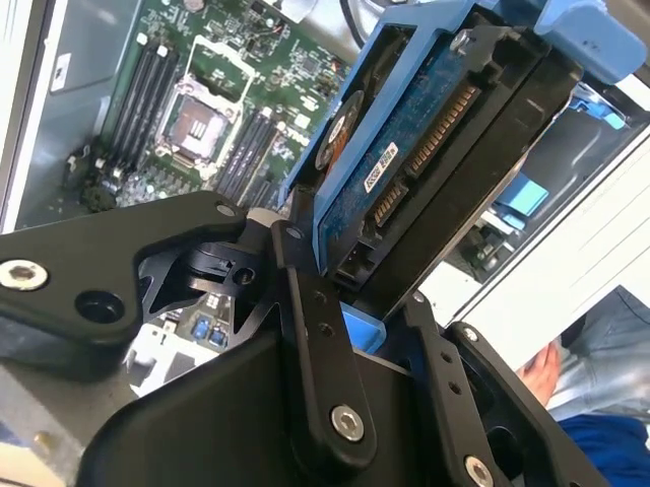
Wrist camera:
Estimate the distance between the camera and pixel (459, 211). Report lengths in millimetres. Roughly is fine. Leave out the unit. 102
Depth check: which is nearer the camera, pixel (524, 291) or the disk at (427, 133)? disk at (427, 133)
Please estimate how far pixel (459, 211) lies from the disk at (427, 133). Report lengths in millimetres. Roughly is fine. Leave out the unit. 21
